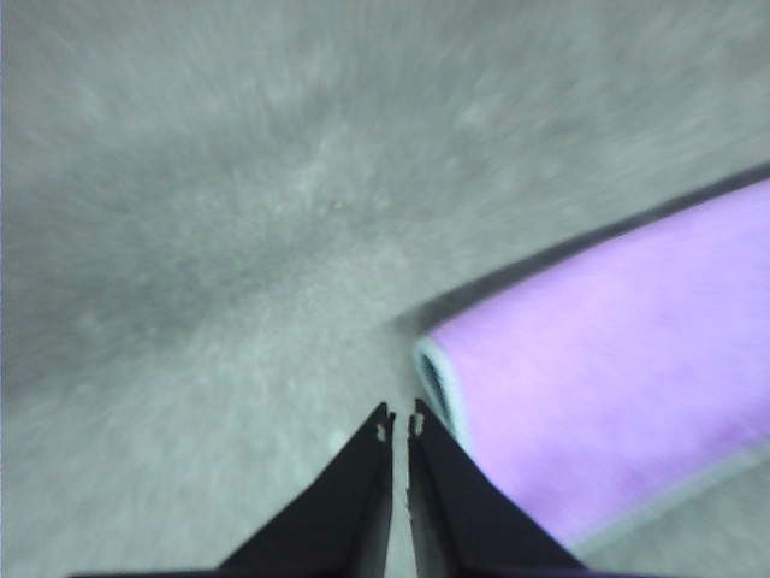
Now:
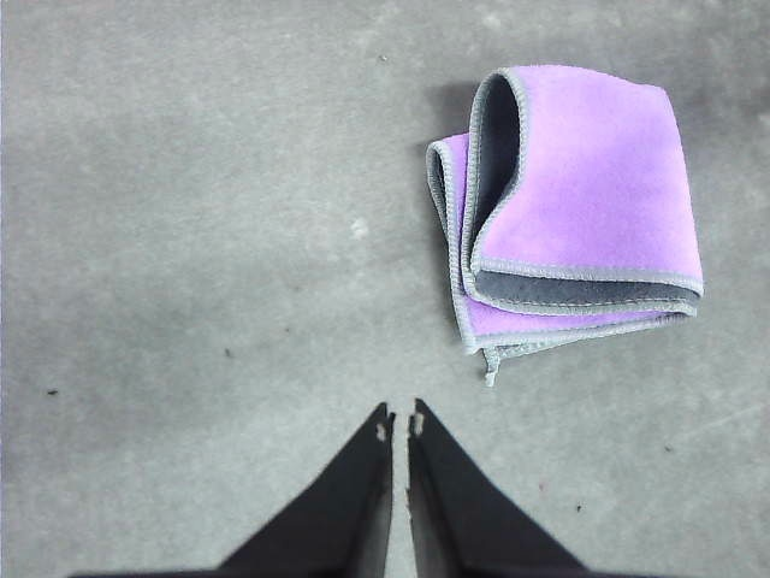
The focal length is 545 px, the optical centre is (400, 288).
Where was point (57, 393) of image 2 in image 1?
out of view
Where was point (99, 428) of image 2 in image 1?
out of view
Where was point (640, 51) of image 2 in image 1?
[659, 124]
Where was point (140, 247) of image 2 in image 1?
[69, 539]
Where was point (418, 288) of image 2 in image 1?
hidden
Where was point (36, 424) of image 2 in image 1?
out of view
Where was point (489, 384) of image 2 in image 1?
out of view
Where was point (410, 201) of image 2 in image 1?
[396, 394]
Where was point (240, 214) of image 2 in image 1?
[186, 465]
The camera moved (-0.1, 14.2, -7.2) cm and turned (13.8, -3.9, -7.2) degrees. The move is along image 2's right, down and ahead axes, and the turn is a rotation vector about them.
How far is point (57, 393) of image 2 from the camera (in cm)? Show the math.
Match in image 1: out of view, so can't triangulate
Estimated depth ≈ 23.7 cm
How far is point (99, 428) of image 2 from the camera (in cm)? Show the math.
Match in image 1: out of view, so can't triangulate
Estimated depth ≈ 23.6 cm
